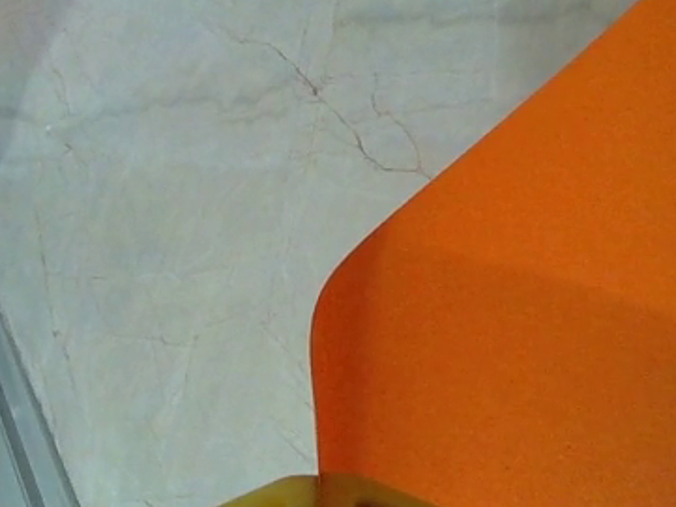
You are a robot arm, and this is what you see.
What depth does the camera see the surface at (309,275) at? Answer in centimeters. 18.2 cm, roughly.
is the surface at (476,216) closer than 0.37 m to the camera Yes.
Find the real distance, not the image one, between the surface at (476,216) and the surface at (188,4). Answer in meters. Looks like 0.130 m.
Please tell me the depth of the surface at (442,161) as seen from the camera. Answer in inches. That's 6.4 in.
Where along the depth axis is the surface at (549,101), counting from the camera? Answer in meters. 0.145 m.
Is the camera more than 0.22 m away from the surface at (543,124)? No.
